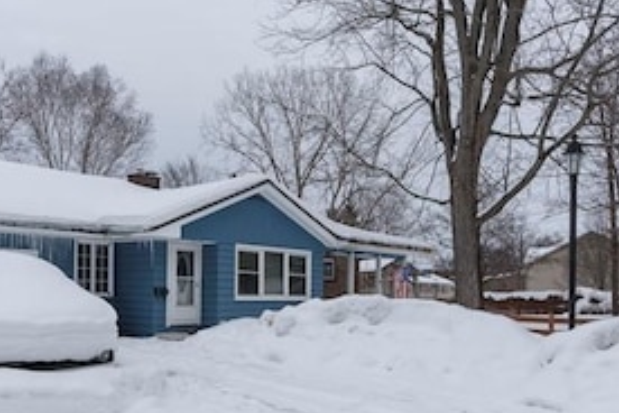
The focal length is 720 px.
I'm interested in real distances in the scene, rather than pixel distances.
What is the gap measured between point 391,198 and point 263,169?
670 cm

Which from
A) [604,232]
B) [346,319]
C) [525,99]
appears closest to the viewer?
[346,319]

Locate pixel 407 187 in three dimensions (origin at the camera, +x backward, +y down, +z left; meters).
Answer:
(-17.18, -0.39, -2.30)

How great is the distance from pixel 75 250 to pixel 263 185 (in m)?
4.93

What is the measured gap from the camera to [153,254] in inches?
652

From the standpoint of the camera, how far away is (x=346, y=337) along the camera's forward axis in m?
11.8

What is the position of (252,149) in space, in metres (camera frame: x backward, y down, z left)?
(-37.98, -2.87, 3.01)

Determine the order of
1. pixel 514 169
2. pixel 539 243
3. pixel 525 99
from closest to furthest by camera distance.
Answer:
1. pixel 525 99
2. pixel 514 169
3. pixel 539 243

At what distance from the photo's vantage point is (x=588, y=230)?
47438 millimetres

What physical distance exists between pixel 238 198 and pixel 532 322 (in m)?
8.34

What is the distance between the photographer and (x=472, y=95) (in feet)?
47.7

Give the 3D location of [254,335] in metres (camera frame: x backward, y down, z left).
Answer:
(-13.12, 2.42, 1.02)

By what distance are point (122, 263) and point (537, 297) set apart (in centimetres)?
3443

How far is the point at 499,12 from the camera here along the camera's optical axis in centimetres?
1488

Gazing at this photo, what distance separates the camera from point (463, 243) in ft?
48.5

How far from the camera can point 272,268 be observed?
1908 centimetres

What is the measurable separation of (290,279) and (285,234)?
1.25 metres

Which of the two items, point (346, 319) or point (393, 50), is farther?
point (393, 50)

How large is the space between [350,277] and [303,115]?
15693 millimetres

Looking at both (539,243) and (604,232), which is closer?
(604,232)

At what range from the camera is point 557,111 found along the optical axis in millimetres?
15056

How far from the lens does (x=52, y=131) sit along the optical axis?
3675 cm
